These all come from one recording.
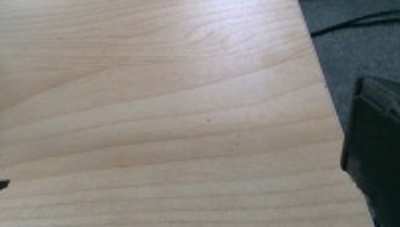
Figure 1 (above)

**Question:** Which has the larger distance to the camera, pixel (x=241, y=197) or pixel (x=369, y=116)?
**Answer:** pixel (x=241, y=197)

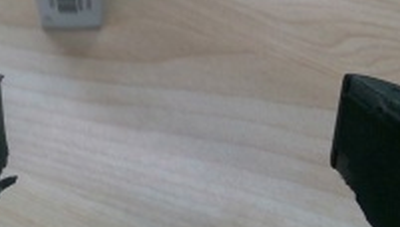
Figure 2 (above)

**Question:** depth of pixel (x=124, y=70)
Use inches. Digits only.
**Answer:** 7.3

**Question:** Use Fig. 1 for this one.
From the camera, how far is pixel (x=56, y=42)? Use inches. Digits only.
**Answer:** 8.0

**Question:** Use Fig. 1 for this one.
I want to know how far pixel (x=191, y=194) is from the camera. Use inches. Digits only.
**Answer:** 5.7

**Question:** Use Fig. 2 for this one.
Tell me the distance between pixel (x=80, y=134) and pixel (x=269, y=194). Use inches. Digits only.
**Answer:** 3.1

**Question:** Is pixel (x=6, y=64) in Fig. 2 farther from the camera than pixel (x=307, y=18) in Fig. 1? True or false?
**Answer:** false

